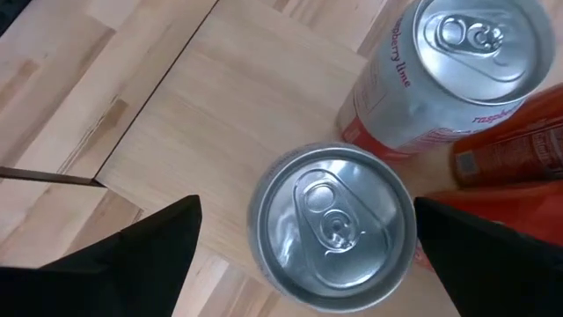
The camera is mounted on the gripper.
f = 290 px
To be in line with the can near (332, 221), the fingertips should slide 0.5cm right.
